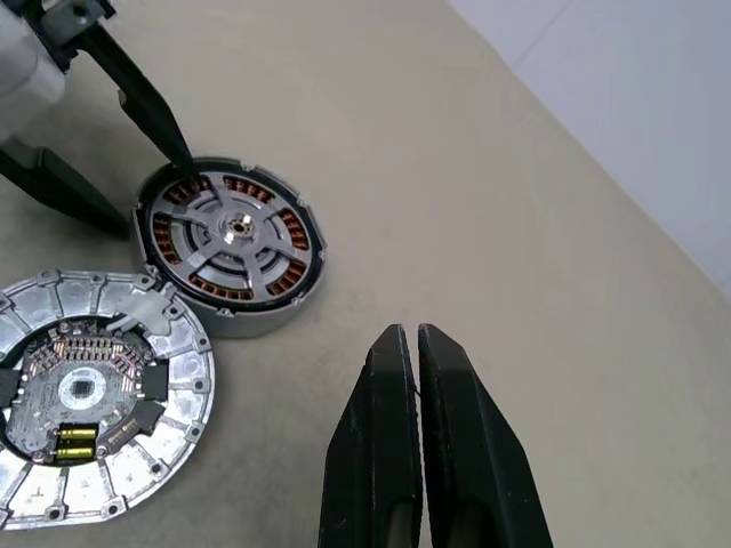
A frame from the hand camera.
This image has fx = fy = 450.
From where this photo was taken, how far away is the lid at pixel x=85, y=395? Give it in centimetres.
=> The lid at pixel x=85, y=395 sits about 15.7 centimetres away.
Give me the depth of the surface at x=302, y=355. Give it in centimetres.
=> About 22.4 centimetres.
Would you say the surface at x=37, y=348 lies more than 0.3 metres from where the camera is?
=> No.
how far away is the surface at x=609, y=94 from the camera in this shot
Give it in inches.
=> About 21.2 inches.
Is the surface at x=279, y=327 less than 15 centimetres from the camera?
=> No.
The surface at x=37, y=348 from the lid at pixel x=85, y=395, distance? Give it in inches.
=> Estimated: 0.9 inches.
